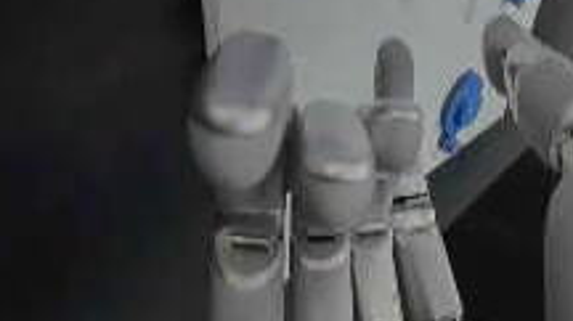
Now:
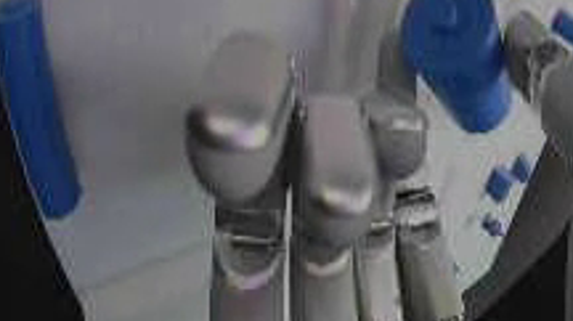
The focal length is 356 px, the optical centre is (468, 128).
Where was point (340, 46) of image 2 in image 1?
out of view
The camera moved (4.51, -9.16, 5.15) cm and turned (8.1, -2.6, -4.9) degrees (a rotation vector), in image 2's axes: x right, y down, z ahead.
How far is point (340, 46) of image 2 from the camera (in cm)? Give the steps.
Same point in image 1: out of view, so can't triangulate
Estimated depth ≈ 13.5 cm
